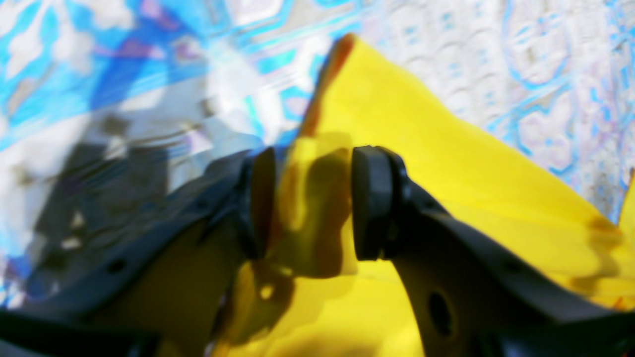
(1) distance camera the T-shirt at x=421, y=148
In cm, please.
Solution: 15.1 centimetres
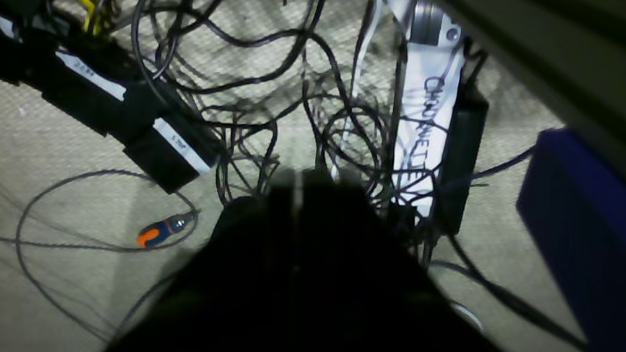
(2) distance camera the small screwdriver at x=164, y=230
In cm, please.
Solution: 75.9 centimetres
